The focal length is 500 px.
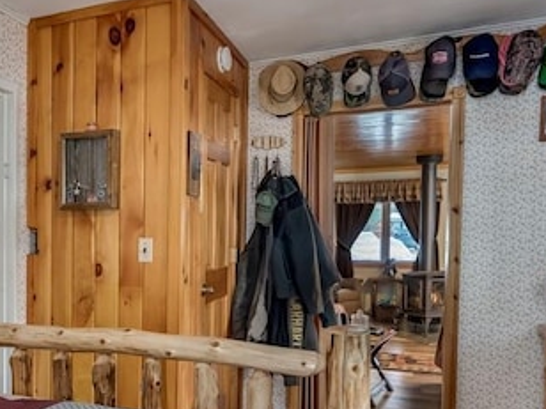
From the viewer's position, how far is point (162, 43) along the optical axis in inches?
93.1

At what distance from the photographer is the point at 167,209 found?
91.7 inches

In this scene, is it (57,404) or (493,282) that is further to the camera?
(493,282)

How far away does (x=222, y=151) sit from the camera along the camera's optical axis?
2.98 m

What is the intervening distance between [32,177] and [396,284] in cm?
653

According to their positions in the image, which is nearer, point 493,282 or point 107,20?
point 107,20

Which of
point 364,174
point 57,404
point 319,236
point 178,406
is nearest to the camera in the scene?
point 57,404

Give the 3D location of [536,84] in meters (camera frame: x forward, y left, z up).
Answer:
(3.17, -1.39, 0.65)

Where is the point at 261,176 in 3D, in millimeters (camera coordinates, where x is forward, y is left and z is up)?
(3487, 108, 188)

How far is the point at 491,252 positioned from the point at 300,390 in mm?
1436

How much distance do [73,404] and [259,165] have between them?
2.31 metres

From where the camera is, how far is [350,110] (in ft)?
11.0

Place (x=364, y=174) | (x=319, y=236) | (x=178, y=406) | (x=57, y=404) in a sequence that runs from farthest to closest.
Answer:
(x=364, y=174)
(x=319, y=236)
(x=178, y=406)
(x=57, y=404)

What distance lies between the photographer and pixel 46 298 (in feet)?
7.93

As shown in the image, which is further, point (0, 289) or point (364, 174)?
point (364, 174)

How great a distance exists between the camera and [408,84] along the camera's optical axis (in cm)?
324

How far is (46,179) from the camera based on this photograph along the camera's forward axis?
8.09 feet

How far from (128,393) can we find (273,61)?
2311mm

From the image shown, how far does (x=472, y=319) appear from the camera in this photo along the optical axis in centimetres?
319

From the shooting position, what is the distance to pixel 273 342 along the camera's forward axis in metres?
3.00

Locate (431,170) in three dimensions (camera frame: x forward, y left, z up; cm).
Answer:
(743, -204, 43)

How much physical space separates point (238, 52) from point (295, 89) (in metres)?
0.44

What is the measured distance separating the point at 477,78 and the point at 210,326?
2.05 m
